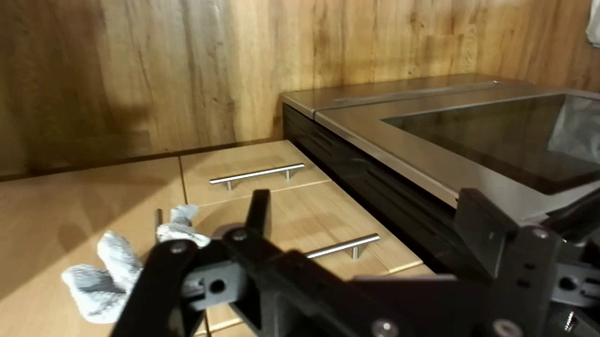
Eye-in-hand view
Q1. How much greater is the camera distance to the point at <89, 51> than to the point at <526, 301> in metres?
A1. Approx. 0.730 m.

